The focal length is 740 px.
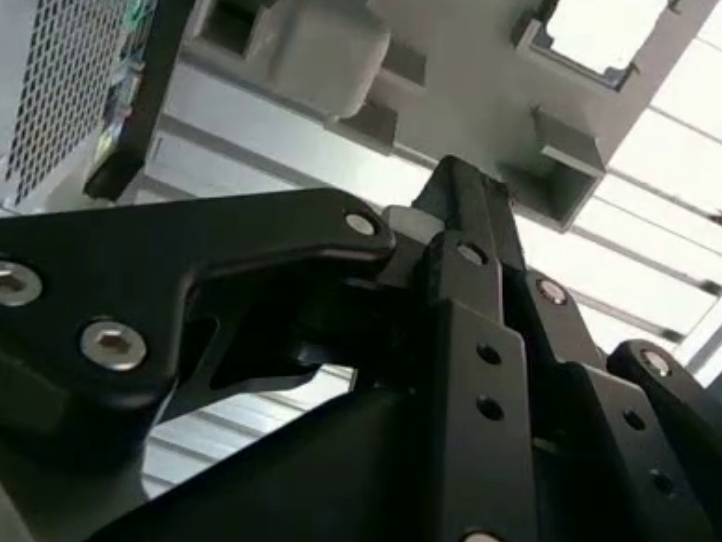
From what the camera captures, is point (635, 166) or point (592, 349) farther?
point (635, 166)

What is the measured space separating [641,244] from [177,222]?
0.35 metres

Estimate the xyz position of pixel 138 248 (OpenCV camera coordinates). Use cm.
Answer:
(-2.6, -0.3, 8.7)

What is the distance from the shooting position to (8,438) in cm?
7.2

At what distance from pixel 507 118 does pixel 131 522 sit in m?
0.32

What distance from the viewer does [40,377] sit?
6.7cm

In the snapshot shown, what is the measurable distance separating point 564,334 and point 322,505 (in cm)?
5.6

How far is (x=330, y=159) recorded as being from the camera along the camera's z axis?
0.39 meters

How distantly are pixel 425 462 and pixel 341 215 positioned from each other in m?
0.05

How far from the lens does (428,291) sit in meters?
0.11

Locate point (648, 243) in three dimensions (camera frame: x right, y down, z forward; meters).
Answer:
(0.160, -0.015, 0.399)

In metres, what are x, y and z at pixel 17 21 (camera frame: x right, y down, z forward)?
(-0.093, -0.068, 0.203)

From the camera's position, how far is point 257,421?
493mm

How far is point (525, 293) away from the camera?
0.400 ft

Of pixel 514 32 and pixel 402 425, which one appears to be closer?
pixel 402 425

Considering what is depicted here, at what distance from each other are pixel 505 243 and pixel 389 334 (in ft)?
0.12

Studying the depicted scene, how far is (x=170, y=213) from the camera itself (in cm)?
9.5

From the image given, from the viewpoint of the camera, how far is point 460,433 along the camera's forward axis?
0.250 feet

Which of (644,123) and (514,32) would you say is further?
(644,123)

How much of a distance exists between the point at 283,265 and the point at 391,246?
23 mm

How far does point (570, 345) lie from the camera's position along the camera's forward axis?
0.11m

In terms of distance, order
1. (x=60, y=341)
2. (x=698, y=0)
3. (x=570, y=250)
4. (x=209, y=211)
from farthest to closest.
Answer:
(x=570, y=250) → (x=698, y=0) → (x=209, y=211) → (x=60, y=341)

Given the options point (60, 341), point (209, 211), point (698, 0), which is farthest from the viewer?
point (698, 0)
